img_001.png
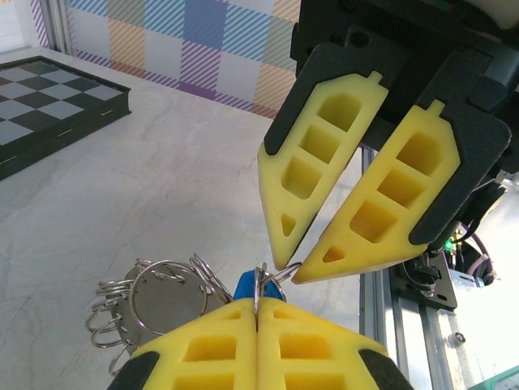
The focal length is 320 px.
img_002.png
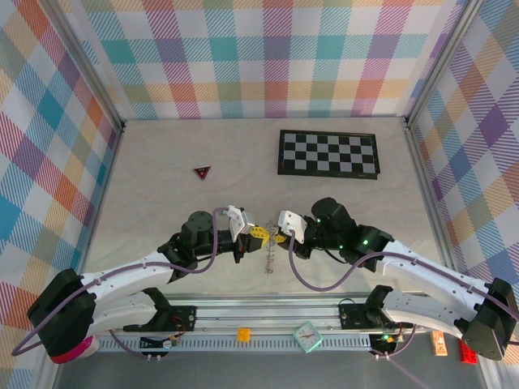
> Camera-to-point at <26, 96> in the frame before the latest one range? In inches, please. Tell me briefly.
Looks like 16.7 in.
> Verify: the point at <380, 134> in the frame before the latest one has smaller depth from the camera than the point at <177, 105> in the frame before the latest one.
yes
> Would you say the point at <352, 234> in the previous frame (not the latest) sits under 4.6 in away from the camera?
yes
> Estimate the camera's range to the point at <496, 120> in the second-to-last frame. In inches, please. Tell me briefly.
3.4 in.
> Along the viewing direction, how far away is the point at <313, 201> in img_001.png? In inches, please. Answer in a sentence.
It's about 3.7 in away.
